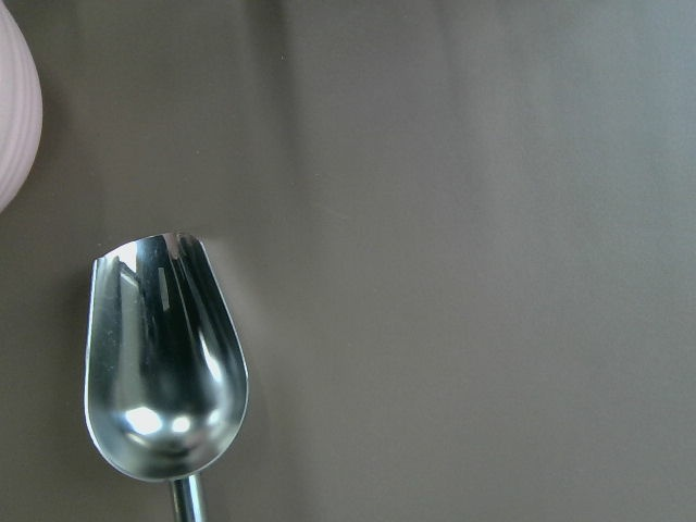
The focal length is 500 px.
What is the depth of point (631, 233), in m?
0.343
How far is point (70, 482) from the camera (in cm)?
33.9
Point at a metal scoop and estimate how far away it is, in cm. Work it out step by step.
Pixel: (165, 375)
Edges: (166, 234), (166, 480)
Size in pixels = 480 - 234 = 246 px
True size ≈ 15.2 cm
Depth = focal length × true size / size in pixels = 500 × 15.2 / 246 = 30.9 cm
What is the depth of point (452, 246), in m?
0.342
